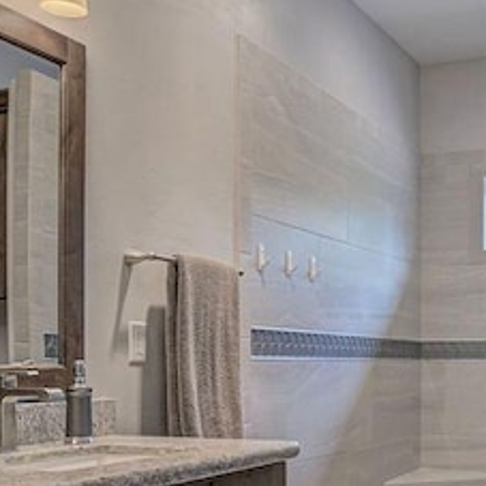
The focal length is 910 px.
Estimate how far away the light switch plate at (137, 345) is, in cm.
276.2
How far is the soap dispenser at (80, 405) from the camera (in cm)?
232.0
